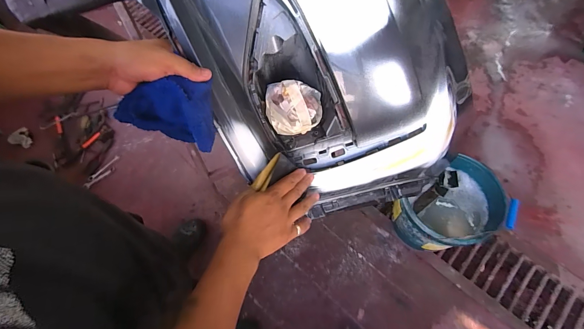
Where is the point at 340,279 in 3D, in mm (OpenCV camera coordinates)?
(195, 460, 1213)

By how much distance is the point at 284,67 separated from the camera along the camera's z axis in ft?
1.721

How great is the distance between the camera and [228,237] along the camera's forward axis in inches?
16.47

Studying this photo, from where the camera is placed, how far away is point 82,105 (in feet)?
5.450

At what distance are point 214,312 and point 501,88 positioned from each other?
74.07 inches

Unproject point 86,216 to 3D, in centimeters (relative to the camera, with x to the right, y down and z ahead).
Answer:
(-22.6, 5.7, 33.1)

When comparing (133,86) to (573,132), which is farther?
(573,132)

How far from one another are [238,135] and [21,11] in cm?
36.8

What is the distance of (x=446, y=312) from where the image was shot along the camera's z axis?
113.7 centimetres

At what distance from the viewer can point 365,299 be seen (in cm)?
114.5

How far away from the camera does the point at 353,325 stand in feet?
3.751

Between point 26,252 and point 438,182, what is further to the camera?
point 438,182

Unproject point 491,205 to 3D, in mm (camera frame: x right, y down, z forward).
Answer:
(715, 148, 1080)

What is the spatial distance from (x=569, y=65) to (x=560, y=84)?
202 millimetres

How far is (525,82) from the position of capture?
168.8 cm

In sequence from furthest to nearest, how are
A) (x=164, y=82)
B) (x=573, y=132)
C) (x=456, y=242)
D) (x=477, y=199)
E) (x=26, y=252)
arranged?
(x=573, y=132)
(x=477, y=199)
(x=456, y=242)
(x=164, y=82)
(x=26, y=252)

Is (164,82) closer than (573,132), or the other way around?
(164,82)

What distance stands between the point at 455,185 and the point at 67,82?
113.9 centimetres

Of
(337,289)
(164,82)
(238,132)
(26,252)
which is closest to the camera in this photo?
(26,252)

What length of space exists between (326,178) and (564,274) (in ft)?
4.264

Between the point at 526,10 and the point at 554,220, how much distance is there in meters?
1.539

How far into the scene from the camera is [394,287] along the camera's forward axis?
3.827ft

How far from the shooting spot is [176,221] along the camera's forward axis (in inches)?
52.32
